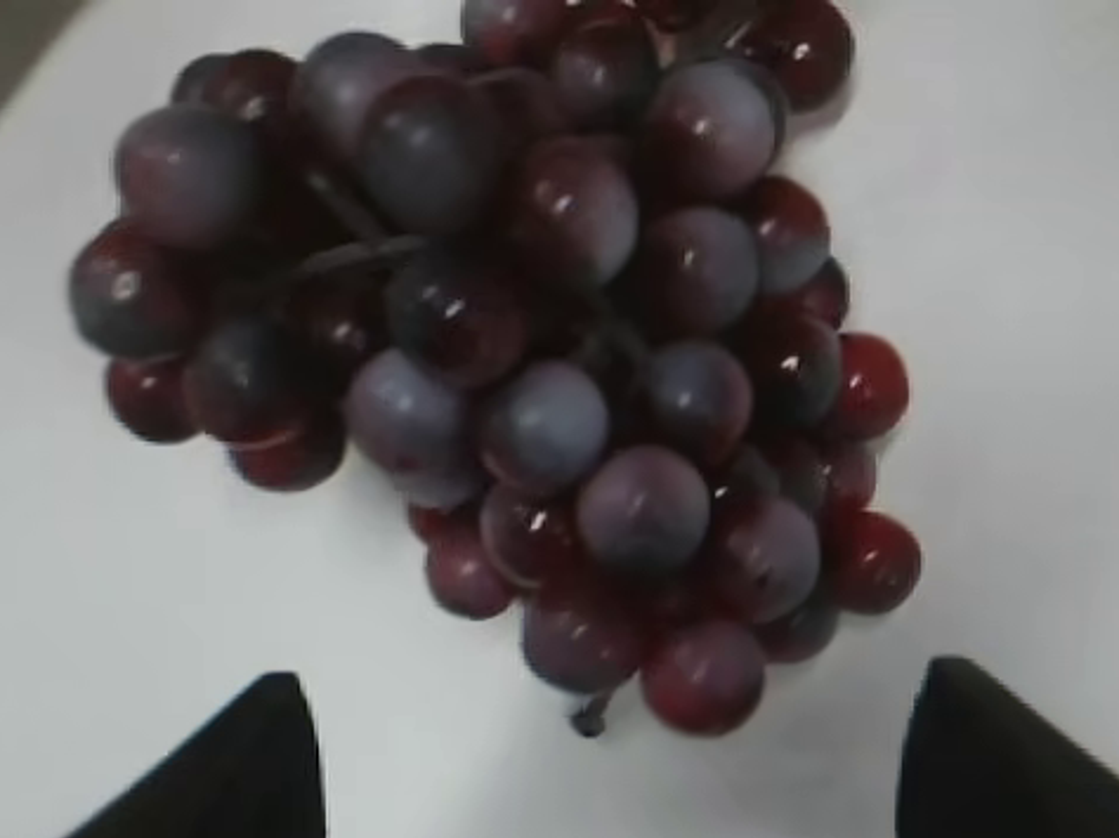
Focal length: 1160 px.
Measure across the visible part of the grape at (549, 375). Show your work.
Real size ~ 10.6 cm
Edge pixels: (141, 440), (841, 329)
Apparent size = sqrt((841 - 141)**2 + (440 - 329)**2) = 709 px
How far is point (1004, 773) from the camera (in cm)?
9.4
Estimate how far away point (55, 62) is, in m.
0.21
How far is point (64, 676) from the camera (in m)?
0.23
